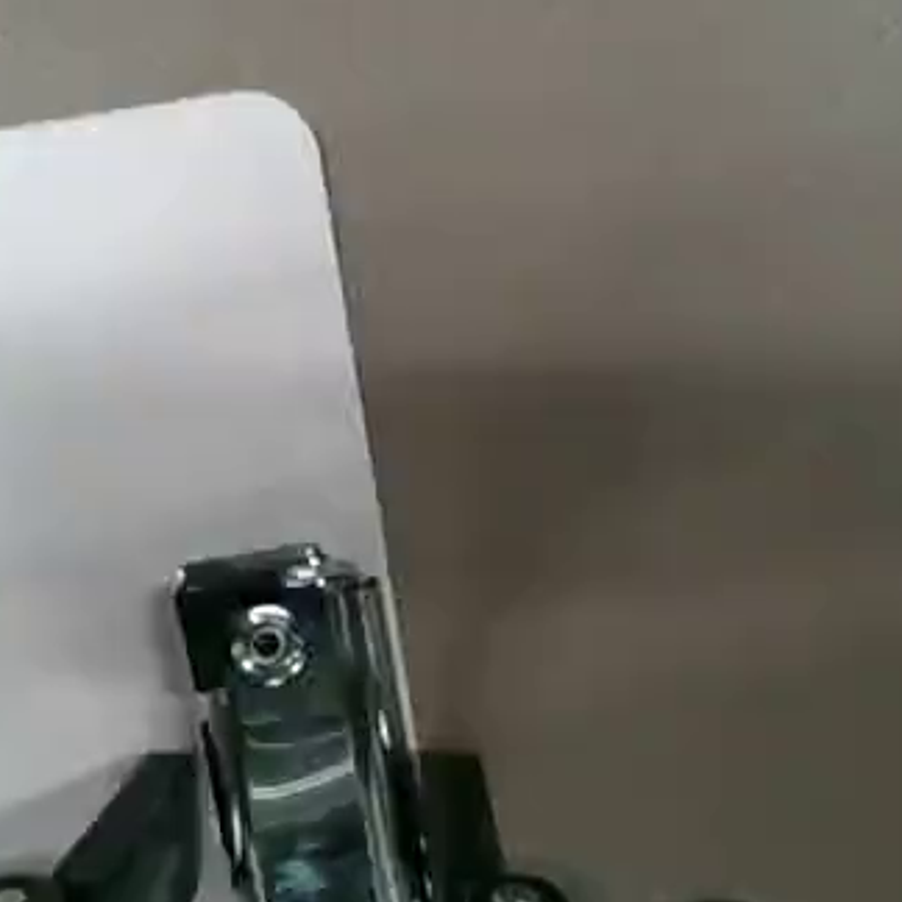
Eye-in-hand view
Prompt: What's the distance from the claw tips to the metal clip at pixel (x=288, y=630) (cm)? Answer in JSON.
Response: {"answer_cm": 3.3}

